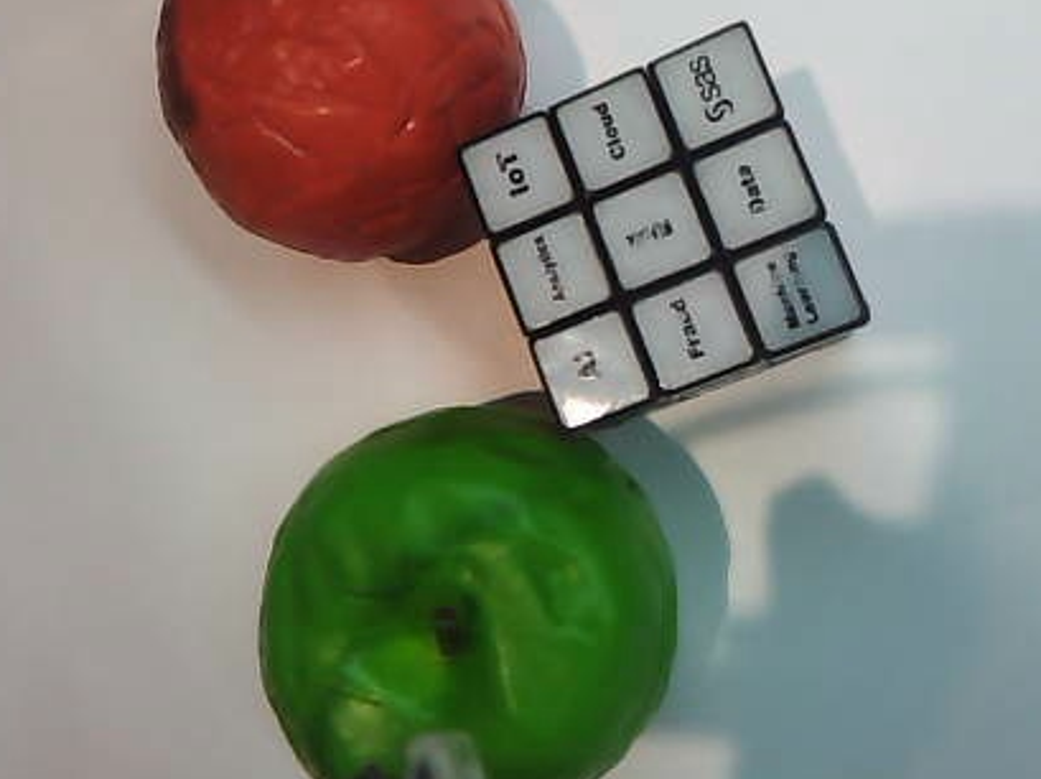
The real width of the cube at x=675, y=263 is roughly 5.6 cm.
